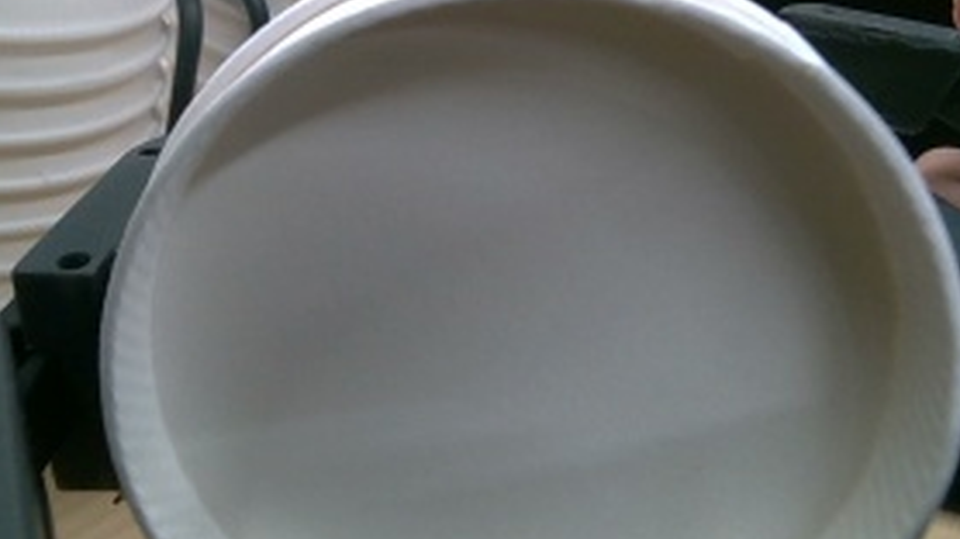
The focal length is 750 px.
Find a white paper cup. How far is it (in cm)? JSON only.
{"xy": [581, 347], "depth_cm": 7.8}
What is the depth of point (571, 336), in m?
0.078
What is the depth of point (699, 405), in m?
0.078
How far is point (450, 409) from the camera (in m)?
0.079
